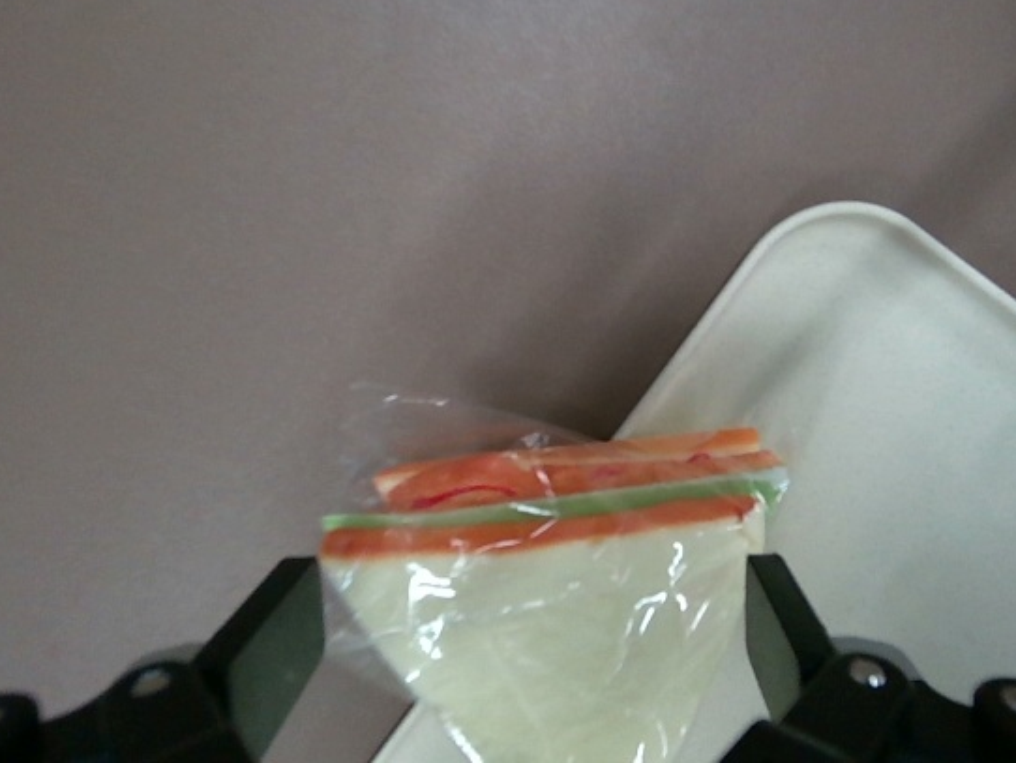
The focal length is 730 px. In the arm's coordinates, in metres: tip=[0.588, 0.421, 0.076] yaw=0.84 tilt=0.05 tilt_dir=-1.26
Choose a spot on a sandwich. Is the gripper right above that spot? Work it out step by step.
Sandwich: pixel (561, 632)
Going straight down, the gripper lands at: (545, 535)
Error right in the picture ≈ 0.003 m
Error up in the picture ≈ -0.026 m
Picture right, in the arm's axes = (cos(yaw), sin(yaw)) = (cos(0.84), sin(0.84)) = (0.667, 0.745)
Picture up, in the arm's axes = (-sin(yaw), cos(yaw)) = (-0.745, 0.667)
Move = error right × picture right + error up × picture up = 0.003 × (0.667, 0.745) + (-0.026) × (-0.745, 0.667) = (0.021, -0.015) m
Goal = tip + move = (0.588, 0.421) + (0.021, -0.015) = (0.609, 0.406) m
Length of the move = √(0.021² + (-0.015)²) = 0.026 m
Lined up (within 0.02 m)? 0.026 ≥ 0.02, so no
